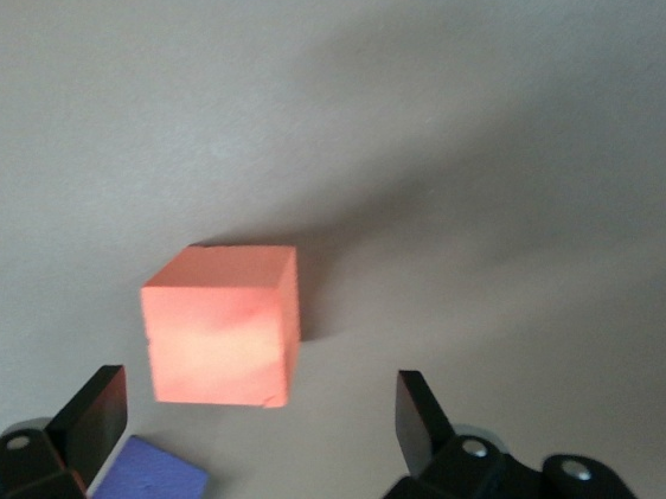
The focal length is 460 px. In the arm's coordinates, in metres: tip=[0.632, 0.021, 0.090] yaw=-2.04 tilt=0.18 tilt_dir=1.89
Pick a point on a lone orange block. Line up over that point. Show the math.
Lone orange block: pixel (222, 325)
Going straight down, the gripper lands at: (278, 342)
Gap right in the picture ≈ -0.024 m
Gap up in the picture ≈ 0.008 m
Picture right, in the arm's axes = (cos(yaw), sin(yaw)) = (cos(-2.04), sin(-2.04)) = (-0.452, -0.892)
Picture up, in the arm's axes = (-sin(yaw), cos(yaw)) = (0.892, -0.452)
Move = gap right × picture right + gap up × picture up = -0.024 × (-0.452, -0.892) + 0.008 × (0.892, -0.452) = (0.018, 0.018) m
Goal = tip + move = (0.632, 0.021) + (0.018, 0.018) = (0.650, 0.039) m
Distance to move = √(0.018² + 0.018²) = 0.025 m
Already lined up (within 0.02 m)? 0.025 ≥ 0.02, so no
